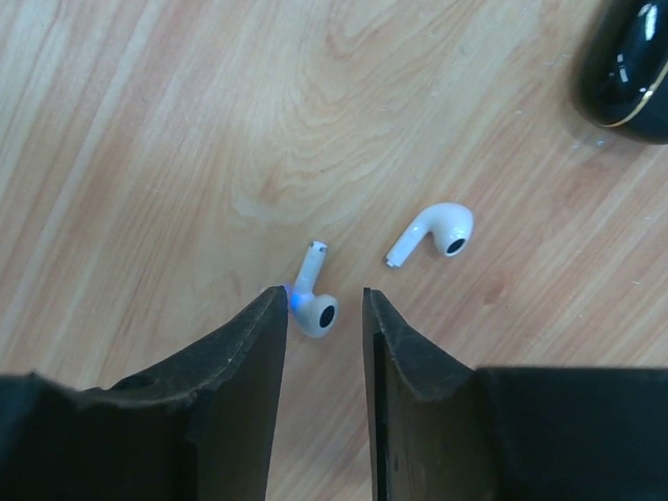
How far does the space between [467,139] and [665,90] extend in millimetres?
56

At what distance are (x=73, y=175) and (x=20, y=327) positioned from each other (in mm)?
57

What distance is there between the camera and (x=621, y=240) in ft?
0.541

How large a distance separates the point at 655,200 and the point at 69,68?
19.9cm

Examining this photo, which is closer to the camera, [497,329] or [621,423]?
[621,423]

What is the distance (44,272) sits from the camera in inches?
5.70

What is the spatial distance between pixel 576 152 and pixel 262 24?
4.37 inches

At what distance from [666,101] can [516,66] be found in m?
0.043

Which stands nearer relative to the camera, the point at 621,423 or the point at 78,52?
the point at 621,423

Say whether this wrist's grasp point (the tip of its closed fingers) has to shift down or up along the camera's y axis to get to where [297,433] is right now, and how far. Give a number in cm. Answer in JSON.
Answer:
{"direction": "down", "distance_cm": 5.5}

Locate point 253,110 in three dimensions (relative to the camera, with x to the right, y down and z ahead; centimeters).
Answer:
(-2.4, -4.3, 13.6)

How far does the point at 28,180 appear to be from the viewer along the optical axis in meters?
0.135

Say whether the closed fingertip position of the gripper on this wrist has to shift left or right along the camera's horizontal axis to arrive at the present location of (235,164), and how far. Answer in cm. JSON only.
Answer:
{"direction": "left", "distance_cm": 2.7}

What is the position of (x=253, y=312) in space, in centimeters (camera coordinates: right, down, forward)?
(-2.1, 1.6, 11.9)

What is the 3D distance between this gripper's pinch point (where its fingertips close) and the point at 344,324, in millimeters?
19

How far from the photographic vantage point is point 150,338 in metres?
0.157

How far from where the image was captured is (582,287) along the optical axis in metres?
0.170

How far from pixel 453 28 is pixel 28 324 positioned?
0.167 metres

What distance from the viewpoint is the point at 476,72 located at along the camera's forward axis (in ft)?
0.457

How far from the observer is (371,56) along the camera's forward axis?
0.134 m

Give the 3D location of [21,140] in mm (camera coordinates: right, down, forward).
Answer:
(-92, -32, 131)

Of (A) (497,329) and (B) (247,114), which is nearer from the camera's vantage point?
(B) (247,114)

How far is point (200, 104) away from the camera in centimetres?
13.4

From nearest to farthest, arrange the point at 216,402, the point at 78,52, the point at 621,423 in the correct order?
1. the point at 621,423
2. the point at 216,402
3. the point at 78,52

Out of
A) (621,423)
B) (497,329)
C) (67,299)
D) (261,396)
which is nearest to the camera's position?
(621,423)

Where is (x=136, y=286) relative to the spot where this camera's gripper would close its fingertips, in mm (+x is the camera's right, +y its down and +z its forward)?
(-62, -5, 0)

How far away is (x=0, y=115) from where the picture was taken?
12.8 centimetres
